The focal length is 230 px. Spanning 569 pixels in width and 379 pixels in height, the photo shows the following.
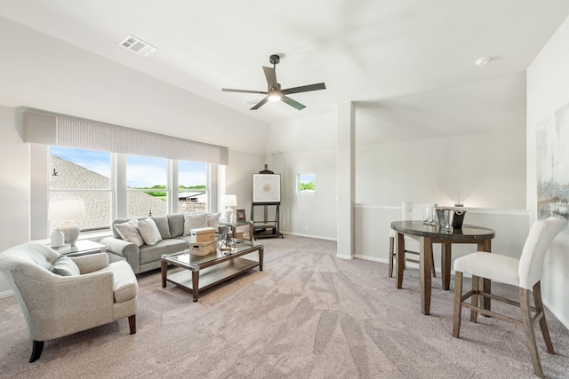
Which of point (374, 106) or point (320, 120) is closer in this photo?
point (374, 106)

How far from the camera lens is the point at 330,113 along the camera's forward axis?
5117 millimetres

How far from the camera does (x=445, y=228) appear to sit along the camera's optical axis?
2.55 meters

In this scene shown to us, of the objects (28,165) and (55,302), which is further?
(28,165)

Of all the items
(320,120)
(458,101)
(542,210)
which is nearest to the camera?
(542,210)

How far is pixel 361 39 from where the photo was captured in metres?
2.53

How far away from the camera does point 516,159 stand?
4402 millimetres

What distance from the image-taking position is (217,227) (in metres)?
4.84

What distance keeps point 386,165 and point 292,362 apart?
4962 millimetres

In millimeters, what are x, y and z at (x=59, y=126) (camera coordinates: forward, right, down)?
(3236, -3124, -875)

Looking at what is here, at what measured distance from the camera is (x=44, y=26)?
2381 mm

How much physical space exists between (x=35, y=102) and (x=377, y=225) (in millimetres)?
5277

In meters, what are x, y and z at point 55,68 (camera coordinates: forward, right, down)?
(2.79, -2.74, -1.44)

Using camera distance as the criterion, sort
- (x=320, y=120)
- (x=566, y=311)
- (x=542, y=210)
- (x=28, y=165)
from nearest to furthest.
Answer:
(x=566, y=311), (x=542, y=210), (x=28, y=165), (x=320, y=120)

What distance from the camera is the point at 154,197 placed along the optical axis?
467 cm

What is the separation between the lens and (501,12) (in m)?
2.12

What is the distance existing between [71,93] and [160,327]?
318 cm

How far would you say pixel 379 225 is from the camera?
4141mm

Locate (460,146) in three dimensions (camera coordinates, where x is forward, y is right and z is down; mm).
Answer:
(4855, 3670, -906)

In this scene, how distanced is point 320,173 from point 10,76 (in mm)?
5496

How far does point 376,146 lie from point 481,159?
2047mm

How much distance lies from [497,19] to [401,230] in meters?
2.22

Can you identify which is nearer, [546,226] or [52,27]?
[546,226]
